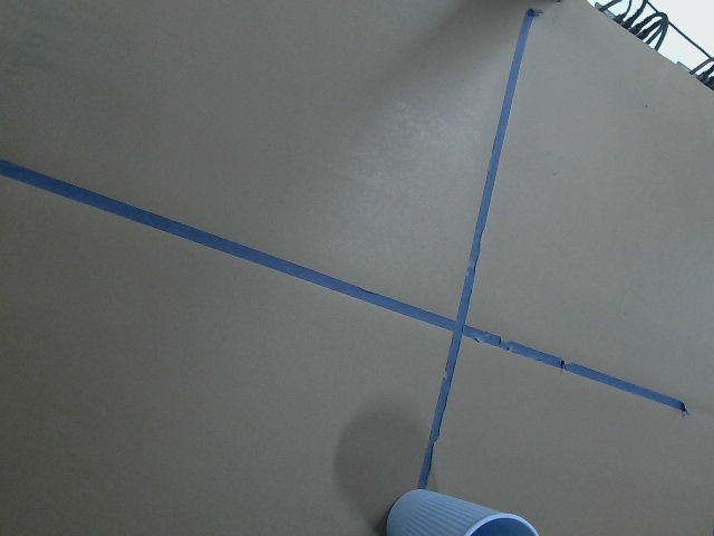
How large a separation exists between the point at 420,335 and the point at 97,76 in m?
0.32

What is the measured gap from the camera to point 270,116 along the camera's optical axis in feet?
1.36

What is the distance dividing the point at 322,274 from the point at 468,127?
0.20 m

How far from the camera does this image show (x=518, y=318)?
495 mm

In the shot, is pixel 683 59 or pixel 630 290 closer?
pixel 630 290

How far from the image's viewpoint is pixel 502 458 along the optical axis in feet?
1.55

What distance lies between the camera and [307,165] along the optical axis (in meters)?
0.42

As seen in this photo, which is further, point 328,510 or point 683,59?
point 683,59

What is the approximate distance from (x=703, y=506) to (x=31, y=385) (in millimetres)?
669

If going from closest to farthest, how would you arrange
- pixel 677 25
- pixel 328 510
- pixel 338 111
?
pixel 328 510 < pixel 338 111 < pixel 677 25

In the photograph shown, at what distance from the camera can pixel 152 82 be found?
14.95 inches

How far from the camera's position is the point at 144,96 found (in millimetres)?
377

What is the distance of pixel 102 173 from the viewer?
360 mm

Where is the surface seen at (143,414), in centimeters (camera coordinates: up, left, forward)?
(-9.9, 14.7, 35.6)

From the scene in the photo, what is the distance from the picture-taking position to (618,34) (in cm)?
59.1

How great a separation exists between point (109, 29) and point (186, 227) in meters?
0.15

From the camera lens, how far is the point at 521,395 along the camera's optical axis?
1.601 feet

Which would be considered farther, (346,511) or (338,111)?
(338,111)

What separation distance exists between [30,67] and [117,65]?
5.5 centimetres

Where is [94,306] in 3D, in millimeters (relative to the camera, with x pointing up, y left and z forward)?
(-24, 178, 351)

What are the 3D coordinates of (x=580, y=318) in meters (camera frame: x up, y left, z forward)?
(-0.048, -0.226, 0.527)

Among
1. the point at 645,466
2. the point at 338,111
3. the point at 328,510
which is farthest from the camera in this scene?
the point at 645,466

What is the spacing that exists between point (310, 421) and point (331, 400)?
0.02 m
